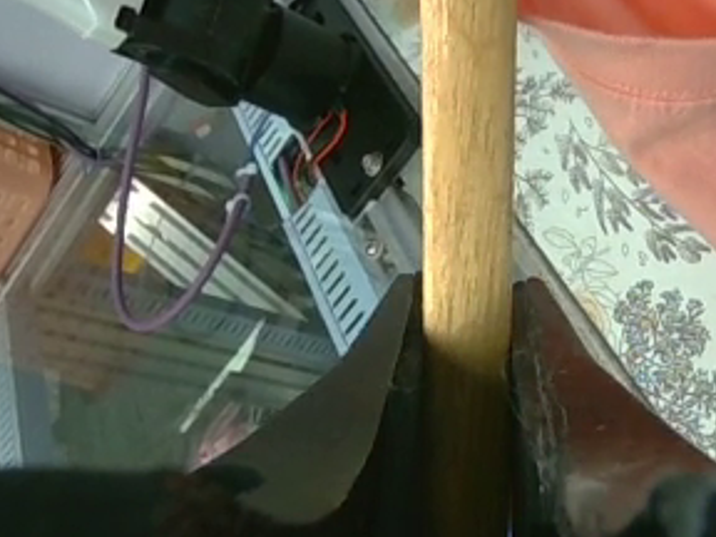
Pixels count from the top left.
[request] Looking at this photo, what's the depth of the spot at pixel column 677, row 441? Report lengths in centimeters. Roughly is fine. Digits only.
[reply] 8
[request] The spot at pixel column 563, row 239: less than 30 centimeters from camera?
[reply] No
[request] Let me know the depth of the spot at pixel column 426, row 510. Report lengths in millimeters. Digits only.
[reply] 115
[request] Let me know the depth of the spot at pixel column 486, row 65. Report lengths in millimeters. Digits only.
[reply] 105
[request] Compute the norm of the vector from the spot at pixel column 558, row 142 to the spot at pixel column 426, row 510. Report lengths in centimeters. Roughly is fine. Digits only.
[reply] 37
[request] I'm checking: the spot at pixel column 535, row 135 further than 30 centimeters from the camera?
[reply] Yes
